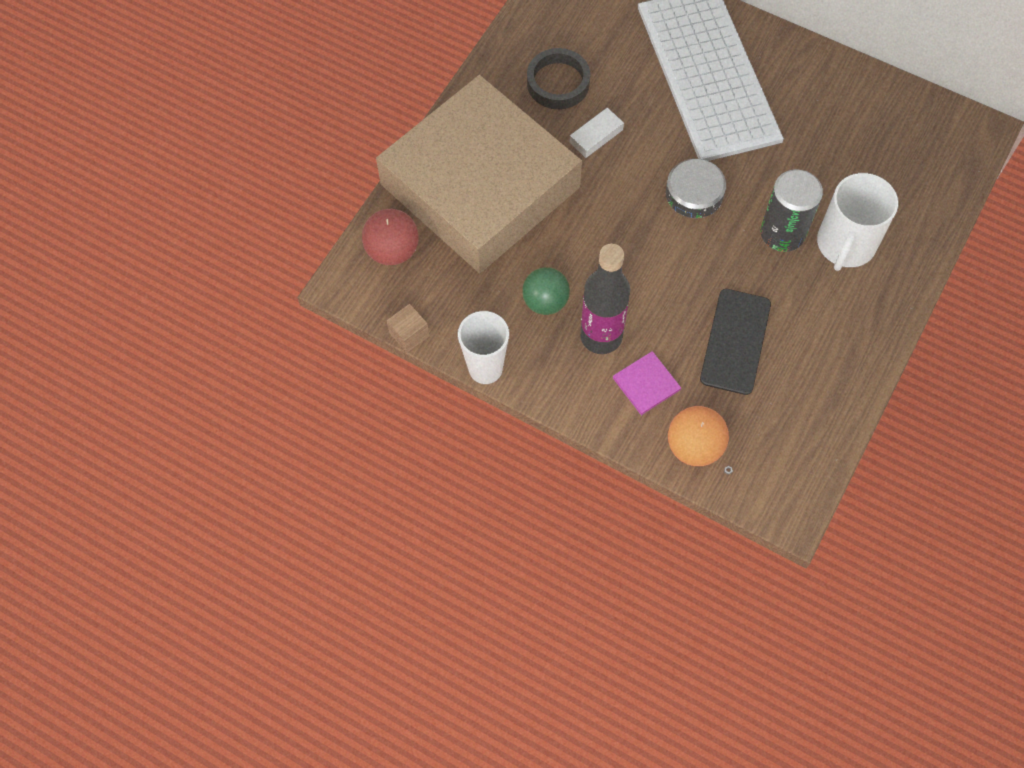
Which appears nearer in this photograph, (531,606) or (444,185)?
(444,185)

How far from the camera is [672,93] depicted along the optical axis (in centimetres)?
196.8

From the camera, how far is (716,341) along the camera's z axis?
1794 millimetres

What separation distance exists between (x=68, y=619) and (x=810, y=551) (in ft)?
4.99

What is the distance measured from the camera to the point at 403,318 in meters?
1.78

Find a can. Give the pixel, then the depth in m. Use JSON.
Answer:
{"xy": [695, 188], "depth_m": 1.862}

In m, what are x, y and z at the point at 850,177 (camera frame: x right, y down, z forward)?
(0.468, -0.286, 1.778)

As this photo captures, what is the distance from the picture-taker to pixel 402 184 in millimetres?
1837

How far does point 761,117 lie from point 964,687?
3.946 feet

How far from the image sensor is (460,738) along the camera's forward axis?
2.41 metres

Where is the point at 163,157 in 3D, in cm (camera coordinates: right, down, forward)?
(-79.4, -51.6, 293.2)

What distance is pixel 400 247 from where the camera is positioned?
180.1 centimetres

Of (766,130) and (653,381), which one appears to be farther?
(766,130)

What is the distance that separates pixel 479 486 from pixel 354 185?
77.2 cm

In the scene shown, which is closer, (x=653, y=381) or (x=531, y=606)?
(x=653, y=381)

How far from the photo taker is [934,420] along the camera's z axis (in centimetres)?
265.9

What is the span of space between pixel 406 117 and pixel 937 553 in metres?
1.50

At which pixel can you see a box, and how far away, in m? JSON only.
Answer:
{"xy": [479, 172], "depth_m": 1.832}

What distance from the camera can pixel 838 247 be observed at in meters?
1.81
